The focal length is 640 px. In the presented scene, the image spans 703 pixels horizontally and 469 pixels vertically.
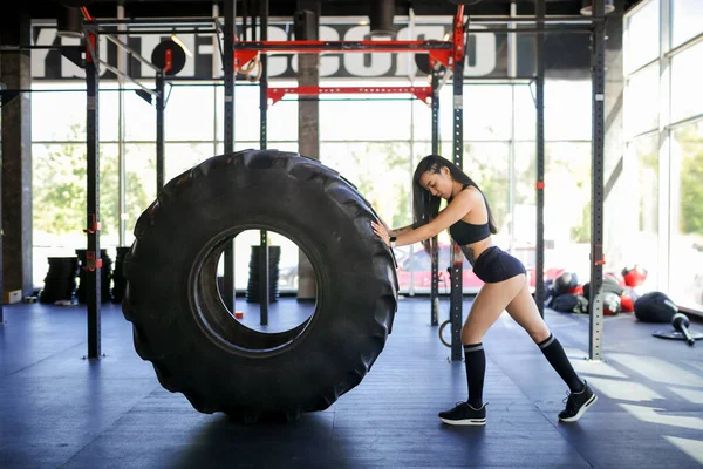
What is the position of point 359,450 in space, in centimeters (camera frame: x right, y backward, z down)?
(4, -308, 104)

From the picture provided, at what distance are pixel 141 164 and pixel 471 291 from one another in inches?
232

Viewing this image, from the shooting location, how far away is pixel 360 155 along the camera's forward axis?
10648 millimetres

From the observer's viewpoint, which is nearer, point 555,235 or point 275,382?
point 275,382

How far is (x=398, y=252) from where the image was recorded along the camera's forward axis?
1117 centimetres

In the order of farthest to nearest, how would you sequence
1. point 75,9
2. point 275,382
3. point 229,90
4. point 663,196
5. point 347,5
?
point 347,5 > point 663,196 > point 75,9 > point 229,90 > point 275,382

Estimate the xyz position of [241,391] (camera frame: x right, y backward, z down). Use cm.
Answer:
(-54, -314, 77)

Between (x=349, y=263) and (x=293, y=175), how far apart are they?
512 mm

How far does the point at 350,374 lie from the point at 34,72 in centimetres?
957

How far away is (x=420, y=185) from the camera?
11.5ft

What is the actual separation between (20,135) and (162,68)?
378 cm

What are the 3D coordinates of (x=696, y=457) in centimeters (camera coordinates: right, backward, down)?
(162, -301, 105)

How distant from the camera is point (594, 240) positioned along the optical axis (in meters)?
5.15

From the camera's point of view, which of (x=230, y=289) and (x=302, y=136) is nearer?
(x=230, y=289)

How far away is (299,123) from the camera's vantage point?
9.92 metres

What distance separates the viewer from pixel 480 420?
348cm

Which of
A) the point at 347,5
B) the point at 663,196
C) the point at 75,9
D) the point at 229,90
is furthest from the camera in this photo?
the point at 347,5

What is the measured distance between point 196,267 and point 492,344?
3758 mm

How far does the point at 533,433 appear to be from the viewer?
3350mm

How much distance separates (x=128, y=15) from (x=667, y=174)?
28.6ft

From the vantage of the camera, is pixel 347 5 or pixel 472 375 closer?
pixel 472 375

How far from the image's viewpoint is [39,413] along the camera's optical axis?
12.3ft

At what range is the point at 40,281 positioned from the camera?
10734mm
